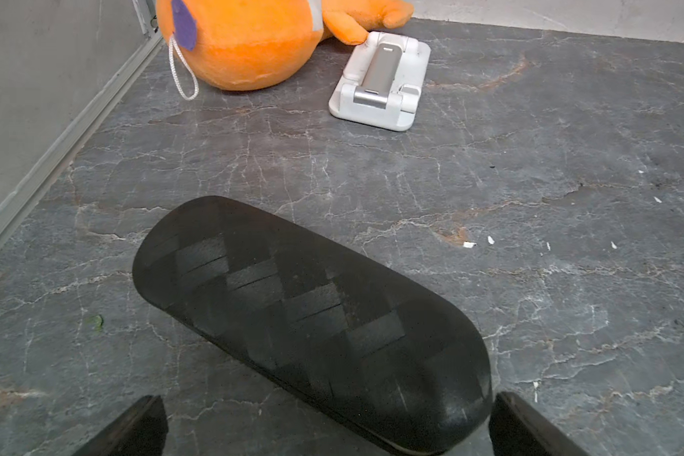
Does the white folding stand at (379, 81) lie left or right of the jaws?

right

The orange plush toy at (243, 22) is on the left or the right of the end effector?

left

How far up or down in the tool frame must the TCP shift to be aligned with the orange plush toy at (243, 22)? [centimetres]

up 10.1 cm

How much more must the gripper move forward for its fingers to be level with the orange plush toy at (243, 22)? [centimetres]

17.4 cm

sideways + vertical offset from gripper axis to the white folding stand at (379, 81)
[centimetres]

right 3.8 cm / up 6.8 cm

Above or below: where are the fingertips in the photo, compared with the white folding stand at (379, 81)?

below

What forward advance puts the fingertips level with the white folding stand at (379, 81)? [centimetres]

20.0 cm

